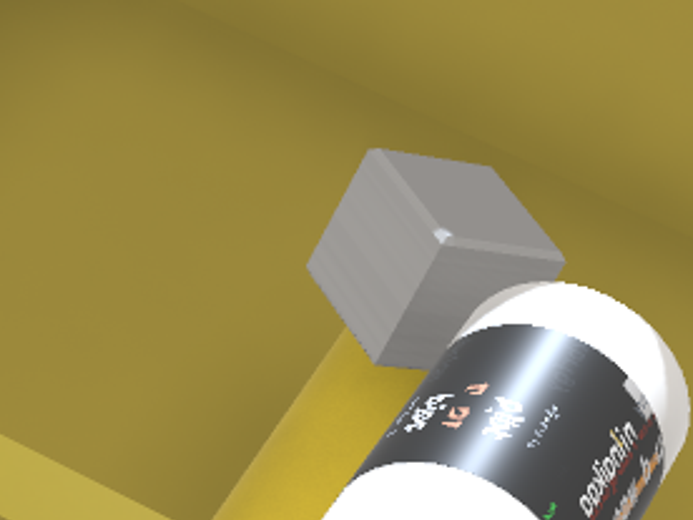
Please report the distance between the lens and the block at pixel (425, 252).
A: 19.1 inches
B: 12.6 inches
A

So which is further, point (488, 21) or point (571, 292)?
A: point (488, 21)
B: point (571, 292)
A

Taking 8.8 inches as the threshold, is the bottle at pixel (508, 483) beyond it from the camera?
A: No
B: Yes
B

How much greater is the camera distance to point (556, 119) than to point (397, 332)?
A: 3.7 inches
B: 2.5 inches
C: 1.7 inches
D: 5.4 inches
D

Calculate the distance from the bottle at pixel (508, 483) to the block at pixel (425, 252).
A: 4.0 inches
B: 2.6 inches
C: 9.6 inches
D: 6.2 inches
B

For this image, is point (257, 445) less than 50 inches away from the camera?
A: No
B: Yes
B

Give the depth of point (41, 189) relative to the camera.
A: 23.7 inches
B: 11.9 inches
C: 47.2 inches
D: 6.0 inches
A

